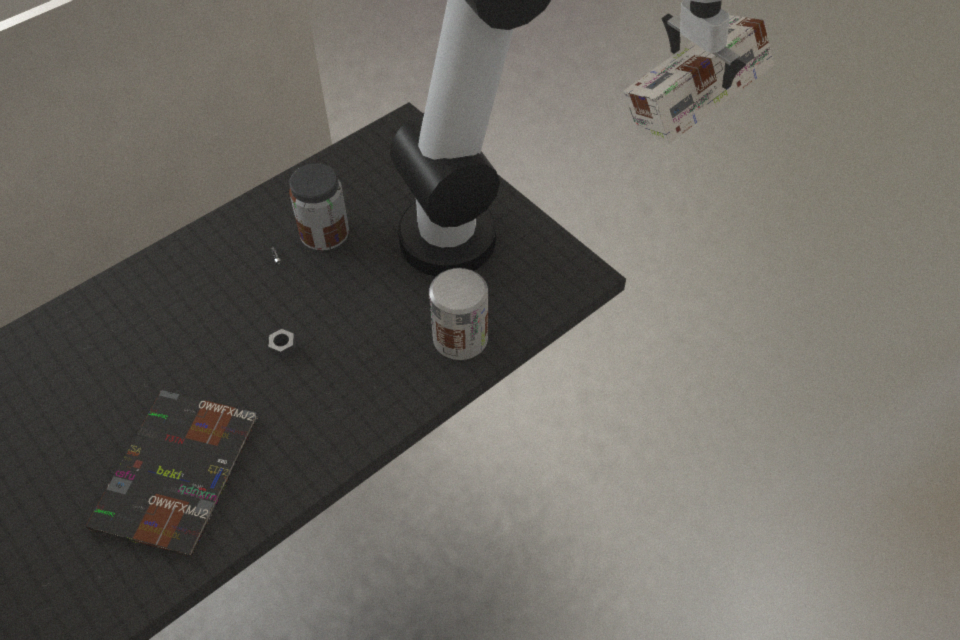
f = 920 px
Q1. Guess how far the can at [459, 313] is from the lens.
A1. 114 centimetres

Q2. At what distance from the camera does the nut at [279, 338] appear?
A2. 124 centimetres

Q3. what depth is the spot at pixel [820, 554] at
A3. 181 centimetres

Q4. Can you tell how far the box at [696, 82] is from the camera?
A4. 130 centimetres

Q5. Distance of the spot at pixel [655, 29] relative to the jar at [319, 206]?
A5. 186 centimetres

